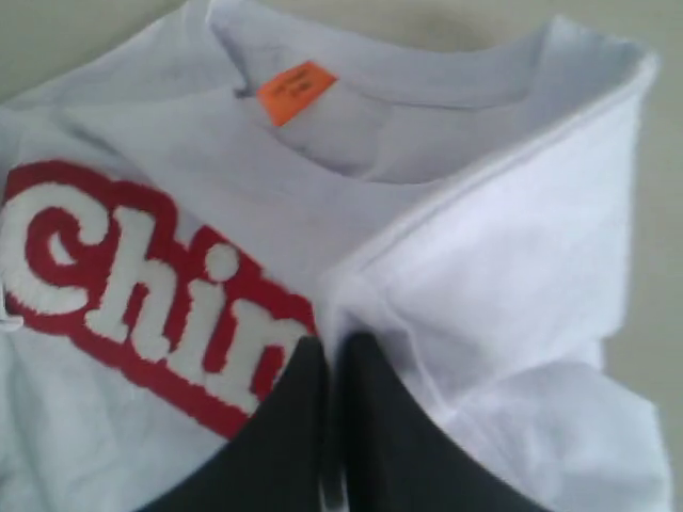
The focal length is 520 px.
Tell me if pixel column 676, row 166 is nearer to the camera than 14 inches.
yes
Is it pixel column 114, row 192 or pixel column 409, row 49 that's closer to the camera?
pixel column 409, row 49
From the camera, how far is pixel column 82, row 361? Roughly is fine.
10 inches
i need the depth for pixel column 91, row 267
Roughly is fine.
10 inches
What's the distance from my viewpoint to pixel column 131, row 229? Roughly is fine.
10 inches
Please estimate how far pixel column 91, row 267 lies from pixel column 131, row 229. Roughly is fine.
1 inch
